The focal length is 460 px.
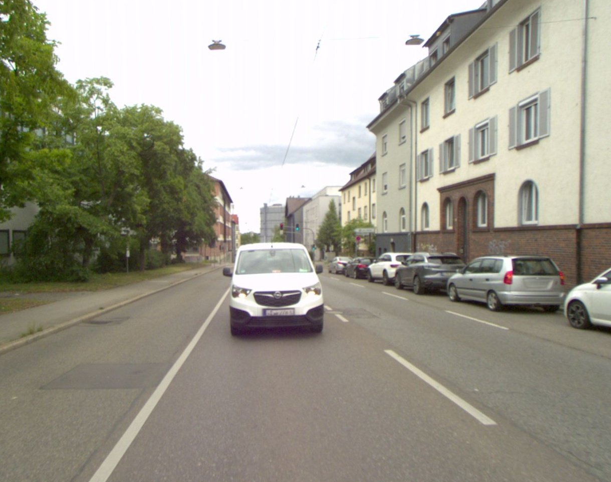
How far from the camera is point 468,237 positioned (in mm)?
23377

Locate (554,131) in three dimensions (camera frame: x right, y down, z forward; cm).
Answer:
(846, -378, 1728)

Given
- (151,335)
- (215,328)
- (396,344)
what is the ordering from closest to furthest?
(396,344) → (151,335) → (215,328)

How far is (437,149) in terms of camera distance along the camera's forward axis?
27457 millimetres

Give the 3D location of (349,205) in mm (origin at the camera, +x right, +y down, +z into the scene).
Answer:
(5617, -4977, 66683)

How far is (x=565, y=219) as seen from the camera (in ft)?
54.9

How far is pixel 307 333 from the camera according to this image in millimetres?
9496

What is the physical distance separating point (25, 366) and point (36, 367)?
0.60 feet

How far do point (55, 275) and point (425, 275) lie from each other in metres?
16.1

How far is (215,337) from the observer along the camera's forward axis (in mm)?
9025

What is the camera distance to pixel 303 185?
47.2 meters

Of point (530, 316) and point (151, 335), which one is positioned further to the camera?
point (530, 316)

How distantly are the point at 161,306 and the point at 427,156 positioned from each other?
2073cm

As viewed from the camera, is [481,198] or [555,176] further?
[481,198]

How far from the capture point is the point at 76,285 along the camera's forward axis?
63.2 ft

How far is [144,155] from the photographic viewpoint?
19584 mm

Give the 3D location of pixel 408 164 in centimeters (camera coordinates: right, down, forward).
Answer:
(669, -512, 3231)

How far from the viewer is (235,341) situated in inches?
332

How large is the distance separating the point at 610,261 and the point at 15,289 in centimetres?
2123

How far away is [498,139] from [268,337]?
1613cm

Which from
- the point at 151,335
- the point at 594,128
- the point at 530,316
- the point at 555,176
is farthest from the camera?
the point at 555,176

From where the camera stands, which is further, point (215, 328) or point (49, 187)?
point (49, 187)

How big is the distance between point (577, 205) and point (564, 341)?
8267 millimetres
